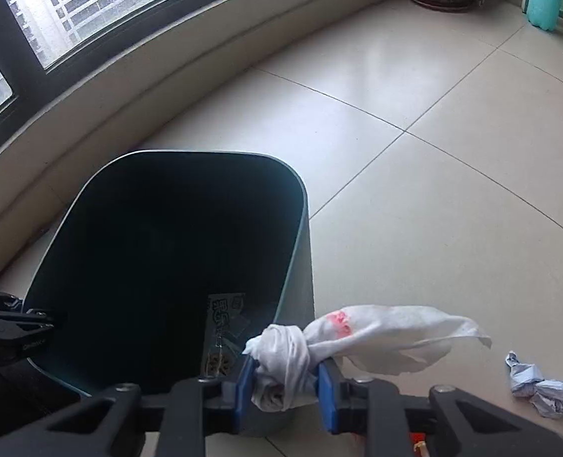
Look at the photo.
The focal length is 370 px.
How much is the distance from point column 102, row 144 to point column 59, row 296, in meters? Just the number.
0.549
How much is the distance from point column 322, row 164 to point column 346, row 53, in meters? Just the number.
0.444
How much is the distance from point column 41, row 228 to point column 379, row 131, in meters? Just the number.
0.780
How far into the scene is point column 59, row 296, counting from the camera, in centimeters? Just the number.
32.1
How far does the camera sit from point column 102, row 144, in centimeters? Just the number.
76.7
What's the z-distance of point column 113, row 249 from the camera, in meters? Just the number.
0.392
